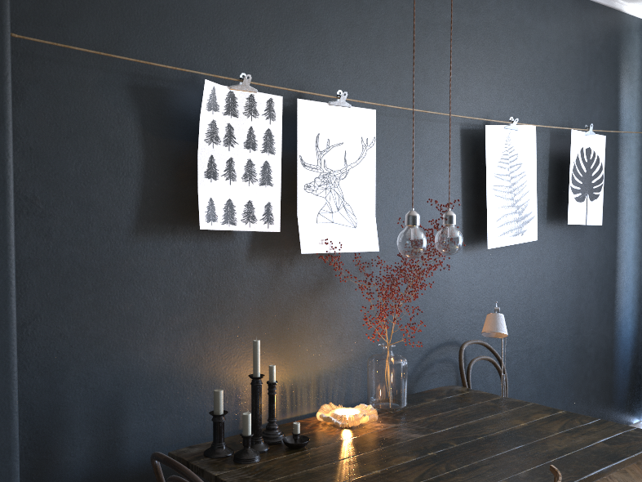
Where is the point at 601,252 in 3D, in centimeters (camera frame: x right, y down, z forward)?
(188, 8, 482)

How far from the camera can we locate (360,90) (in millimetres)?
3368

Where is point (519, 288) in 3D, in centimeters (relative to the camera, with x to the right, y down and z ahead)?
(116, 28, 423)

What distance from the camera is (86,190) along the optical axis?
2.55 meters

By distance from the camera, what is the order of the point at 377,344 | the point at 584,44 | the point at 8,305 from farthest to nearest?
the point at 584,44
the point at 377,344
the point at 8,305

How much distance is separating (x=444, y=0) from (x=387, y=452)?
2.32 meters

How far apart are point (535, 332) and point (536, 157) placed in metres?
1.05

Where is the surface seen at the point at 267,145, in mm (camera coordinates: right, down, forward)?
(-217, -383, 2922)

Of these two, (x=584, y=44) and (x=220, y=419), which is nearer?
(x=220, y=419)

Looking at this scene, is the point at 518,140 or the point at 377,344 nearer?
the point at 377,344

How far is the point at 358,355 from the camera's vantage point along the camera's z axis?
135 inches

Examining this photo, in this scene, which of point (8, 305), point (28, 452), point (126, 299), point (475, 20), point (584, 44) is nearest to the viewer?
point (8, 305)

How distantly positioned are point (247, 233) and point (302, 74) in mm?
740

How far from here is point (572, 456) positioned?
258cm

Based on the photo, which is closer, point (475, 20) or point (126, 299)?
point (126, 299)

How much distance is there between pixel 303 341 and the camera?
3201 mm

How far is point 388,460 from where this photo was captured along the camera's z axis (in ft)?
8.34

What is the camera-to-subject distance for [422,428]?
9.57ft

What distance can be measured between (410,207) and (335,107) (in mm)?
729

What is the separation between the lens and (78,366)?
100 inches

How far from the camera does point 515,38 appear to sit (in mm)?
4127

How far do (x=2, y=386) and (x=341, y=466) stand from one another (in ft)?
3.68

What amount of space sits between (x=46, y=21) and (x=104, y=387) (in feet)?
4.21
